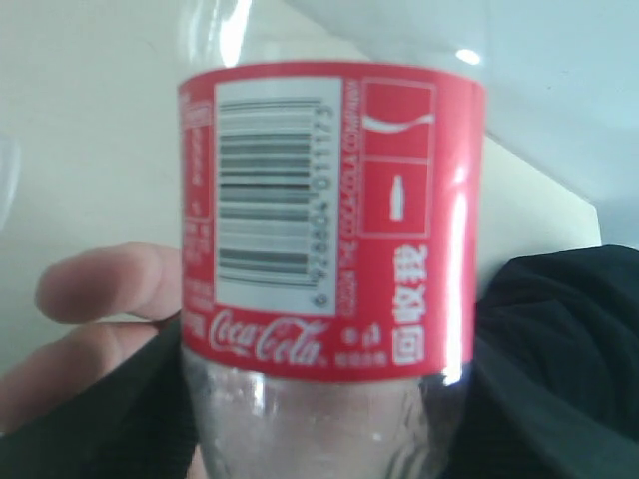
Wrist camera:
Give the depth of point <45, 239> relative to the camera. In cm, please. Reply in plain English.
Somewhere near 20.6 cm.
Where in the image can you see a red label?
<329, 220>
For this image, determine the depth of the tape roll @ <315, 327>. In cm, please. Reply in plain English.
I don't see a tape roll.
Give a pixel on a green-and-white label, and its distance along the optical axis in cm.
There isn't a green-and-white label in this view.
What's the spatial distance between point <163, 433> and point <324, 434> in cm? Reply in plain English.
Around 3.0 cm, point to point.
